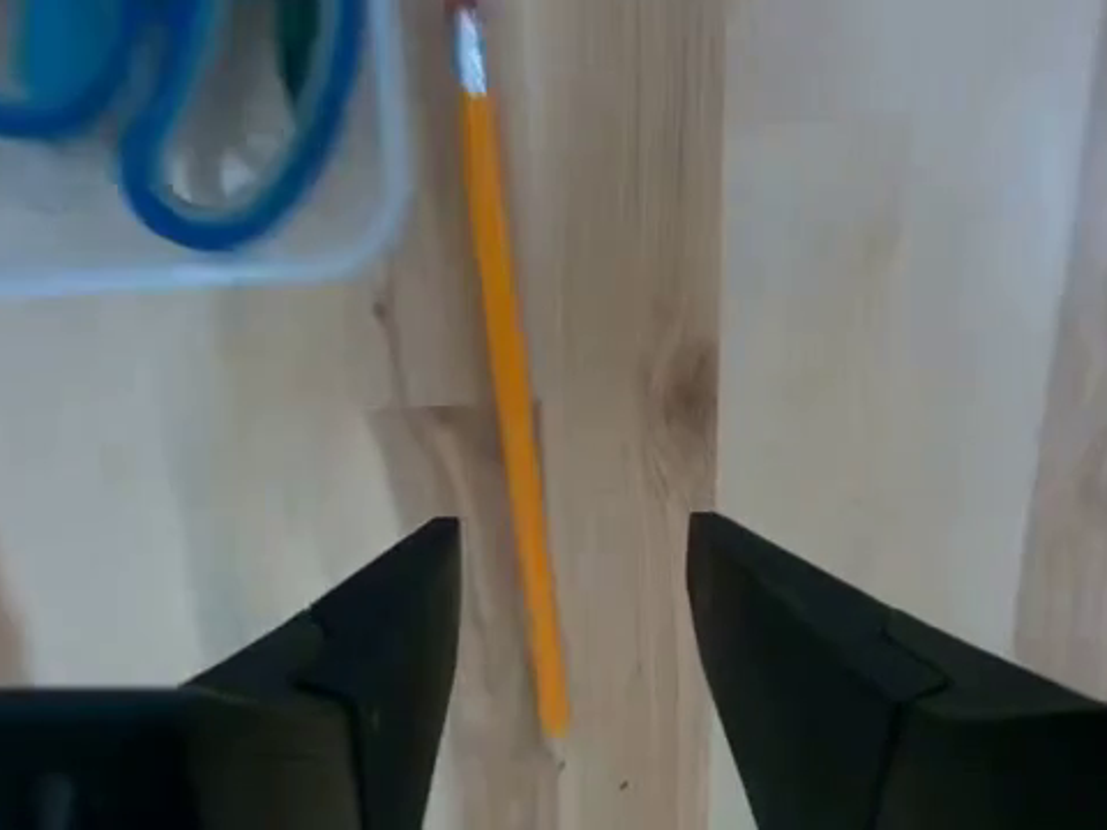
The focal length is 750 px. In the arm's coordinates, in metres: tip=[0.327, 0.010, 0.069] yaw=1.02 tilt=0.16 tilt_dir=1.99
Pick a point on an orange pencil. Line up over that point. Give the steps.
Orange pencil: at (510, 381)
Going straight down, the gripper lands at: (526, 436)
Gap right in the image: about -0.004 m
Gap up in the image: about 0.014 m
Image right, in the arm's axes = (cos(yaw), sin(yaw)) = (cos(1.02), sin(1.02)) = (0.523, 0.852)
Image up, in the arm's axes = (-sin(yaw), cos(yaw)) = (-0.852, 0.523)
Move = gap right * image right + gap up * image up = -0.004 * (0.523, 0.852) + 0.014 * (-0.852, 0.523) = (-0.014, 0.004) m
Target = tip + move = (0.327, 0.010) + (-0.014, 0.004) = (0.313, 0.014) m
Length of the move = sqrt((-0.014)^2 + 0.004^2) = 0.015 m
Lined up already (within 0.02 m)? 0.015 < 0.02, so yes
